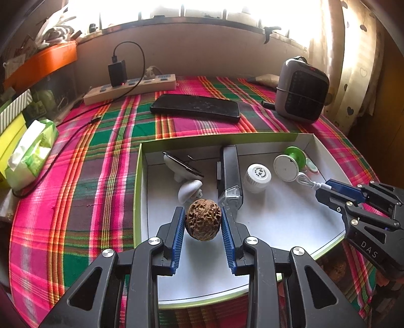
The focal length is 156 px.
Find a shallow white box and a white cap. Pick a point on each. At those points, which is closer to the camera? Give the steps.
Shallow white box: pixel (137, 181), depth ≈ 11.9 cm
White cap: pixel (257, 173), depth ≈ 15.0 cm
Depths: 11.9 < 15.0
Closer to the camera: shallow white box
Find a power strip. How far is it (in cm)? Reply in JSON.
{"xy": [130, 85], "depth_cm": 31.2}
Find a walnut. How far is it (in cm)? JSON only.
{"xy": [203, 219], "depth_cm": 10.6}
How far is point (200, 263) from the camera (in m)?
0.110
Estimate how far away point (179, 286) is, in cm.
9.6
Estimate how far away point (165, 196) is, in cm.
14.8
